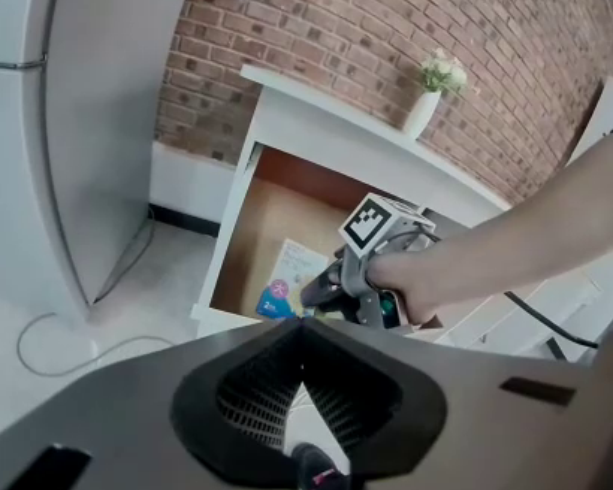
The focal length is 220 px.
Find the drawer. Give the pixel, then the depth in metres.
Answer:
(253, 230), 0.400 metres

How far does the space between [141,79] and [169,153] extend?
13.24 inches

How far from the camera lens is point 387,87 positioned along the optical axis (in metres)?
0.693

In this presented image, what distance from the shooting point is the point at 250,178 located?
31.7cm

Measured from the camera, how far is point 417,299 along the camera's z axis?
0.731 ft

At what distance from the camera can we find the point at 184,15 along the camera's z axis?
45.4cm

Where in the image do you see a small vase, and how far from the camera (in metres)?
[432, 96], 0.642 metres

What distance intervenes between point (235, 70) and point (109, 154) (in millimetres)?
488

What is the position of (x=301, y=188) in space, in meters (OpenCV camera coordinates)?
(-0.011, -0.117, 0.462)

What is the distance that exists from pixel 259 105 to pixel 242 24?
23.94 inches

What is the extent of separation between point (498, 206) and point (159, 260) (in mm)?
1053

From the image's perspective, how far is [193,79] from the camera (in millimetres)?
610

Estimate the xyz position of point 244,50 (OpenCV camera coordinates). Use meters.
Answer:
(-0.209, -0.641, 0.568)

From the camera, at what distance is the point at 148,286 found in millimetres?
732

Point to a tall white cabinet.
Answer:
[23, 51]

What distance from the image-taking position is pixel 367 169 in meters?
0.321

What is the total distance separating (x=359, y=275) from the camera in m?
0.243

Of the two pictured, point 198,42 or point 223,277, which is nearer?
point 223,277

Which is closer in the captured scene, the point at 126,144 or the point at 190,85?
the point at 126,144
